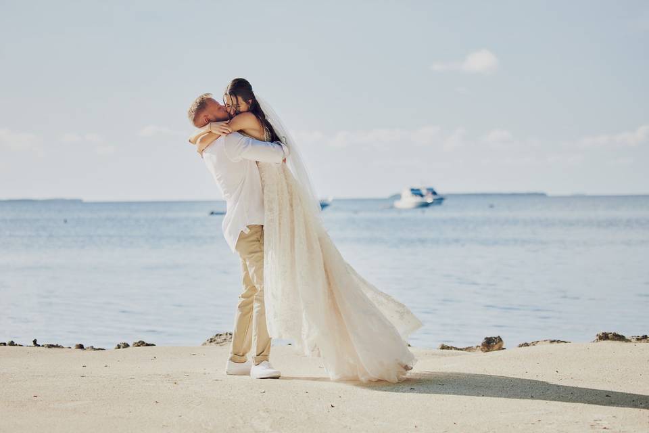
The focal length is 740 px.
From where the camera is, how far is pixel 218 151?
5.86 metres

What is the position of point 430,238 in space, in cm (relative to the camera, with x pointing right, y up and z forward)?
(695, -143, 4834)

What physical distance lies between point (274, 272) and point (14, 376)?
2.25m

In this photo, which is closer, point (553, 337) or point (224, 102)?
point (224, 102)

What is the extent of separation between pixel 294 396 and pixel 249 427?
2.60ft

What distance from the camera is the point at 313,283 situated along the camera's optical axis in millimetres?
5824

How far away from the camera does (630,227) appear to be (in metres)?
55.5

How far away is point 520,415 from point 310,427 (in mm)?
1341

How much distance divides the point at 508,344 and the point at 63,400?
7576 millimetres

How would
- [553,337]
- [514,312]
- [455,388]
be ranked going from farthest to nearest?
[514,312]
[553,337]
[455,388]

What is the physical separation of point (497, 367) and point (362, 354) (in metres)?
1.39

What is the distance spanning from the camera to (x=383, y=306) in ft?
20.1

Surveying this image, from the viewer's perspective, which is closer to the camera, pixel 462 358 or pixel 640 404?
pixel 640 404

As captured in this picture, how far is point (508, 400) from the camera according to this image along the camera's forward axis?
510 centimetres

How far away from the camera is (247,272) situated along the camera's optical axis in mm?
6094

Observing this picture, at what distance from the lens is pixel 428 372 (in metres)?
6.27

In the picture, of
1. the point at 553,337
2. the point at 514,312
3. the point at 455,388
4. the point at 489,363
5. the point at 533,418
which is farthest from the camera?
the point at 514,312

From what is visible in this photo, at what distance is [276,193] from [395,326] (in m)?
1.46

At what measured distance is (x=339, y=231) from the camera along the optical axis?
63.6 metres

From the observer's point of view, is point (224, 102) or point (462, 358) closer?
point (224, 102)

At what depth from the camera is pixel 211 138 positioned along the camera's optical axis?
19.4 feet

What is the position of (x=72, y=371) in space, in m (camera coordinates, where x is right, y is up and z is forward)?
(-2.20, -1.35, 6.48)

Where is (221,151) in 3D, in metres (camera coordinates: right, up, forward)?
(-0.82, 0.51, 5.86)
